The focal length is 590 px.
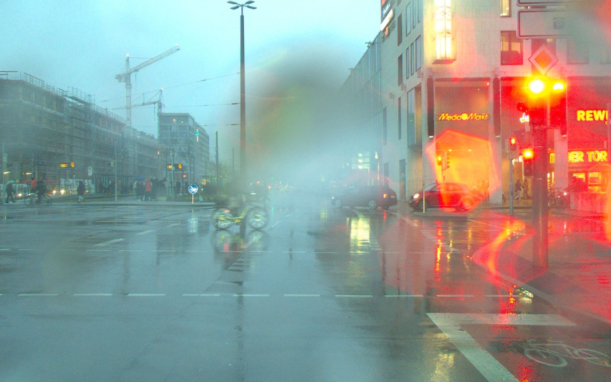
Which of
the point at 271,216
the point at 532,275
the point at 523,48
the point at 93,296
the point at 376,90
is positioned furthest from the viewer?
the point at 376,90

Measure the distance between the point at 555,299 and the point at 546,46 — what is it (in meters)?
4.84

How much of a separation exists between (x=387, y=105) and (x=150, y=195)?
25.9m

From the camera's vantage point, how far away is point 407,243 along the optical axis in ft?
166

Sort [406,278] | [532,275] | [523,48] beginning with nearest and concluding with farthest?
[532,275], [523,48], [406,278]

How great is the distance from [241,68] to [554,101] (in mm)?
24398

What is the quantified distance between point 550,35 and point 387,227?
4662 centimetres

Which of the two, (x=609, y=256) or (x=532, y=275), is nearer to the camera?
(x=532, y=275)

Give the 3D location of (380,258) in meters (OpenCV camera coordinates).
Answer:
(7.22, 6.20, 56.31)

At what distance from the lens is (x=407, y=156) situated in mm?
51040

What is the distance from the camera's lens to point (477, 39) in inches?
427

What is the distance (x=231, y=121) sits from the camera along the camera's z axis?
129ft

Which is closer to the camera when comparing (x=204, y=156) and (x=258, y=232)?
(x=258, y=232)

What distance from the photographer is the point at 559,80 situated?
1768 inches

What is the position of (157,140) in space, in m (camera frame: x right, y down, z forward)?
(-9.69, -3.19, 38.71)

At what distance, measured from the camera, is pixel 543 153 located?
56728 millimetres

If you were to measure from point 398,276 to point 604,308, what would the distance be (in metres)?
49.4

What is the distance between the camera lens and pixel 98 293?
785cm

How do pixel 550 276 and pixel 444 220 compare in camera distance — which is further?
pixel 444 220

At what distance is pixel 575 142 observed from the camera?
48259 millimetres

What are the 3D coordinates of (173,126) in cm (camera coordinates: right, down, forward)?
(-872, -409, 3890)

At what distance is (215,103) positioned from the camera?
39.1 m

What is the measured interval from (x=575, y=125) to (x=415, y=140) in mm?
13354
